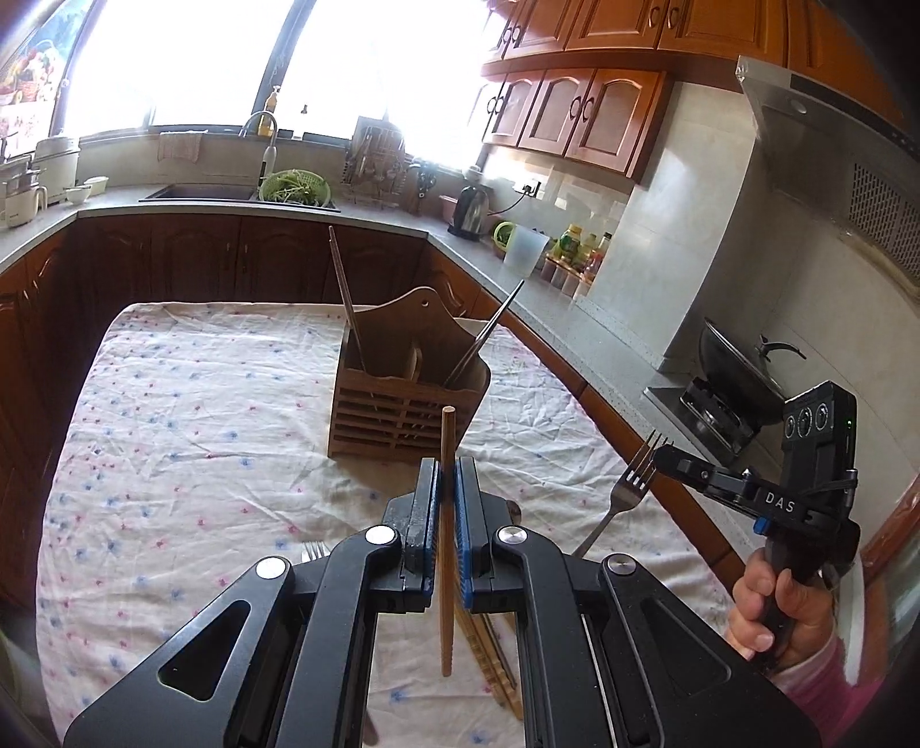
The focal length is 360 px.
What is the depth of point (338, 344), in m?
0.55
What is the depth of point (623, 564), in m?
0.07
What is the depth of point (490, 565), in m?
0.07
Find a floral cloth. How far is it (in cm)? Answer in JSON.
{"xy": [196, 468], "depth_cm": 28.6}
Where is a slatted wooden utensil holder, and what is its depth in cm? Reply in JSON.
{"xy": [384, 416], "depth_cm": 35.1}
